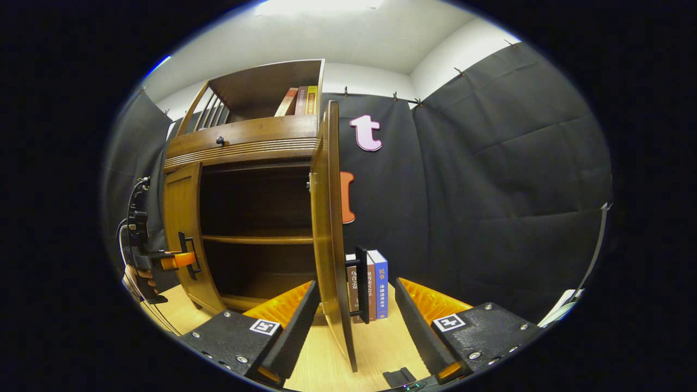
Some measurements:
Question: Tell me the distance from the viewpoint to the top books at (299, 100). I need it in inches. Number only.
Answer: 24.9

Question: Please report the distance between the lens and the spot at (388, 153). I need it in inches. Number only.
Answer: 43.0

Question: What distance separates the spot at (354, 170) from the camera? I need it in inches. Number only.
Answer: 41.8

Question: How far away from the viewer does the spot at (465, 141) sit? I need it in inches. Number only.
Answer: 30.0

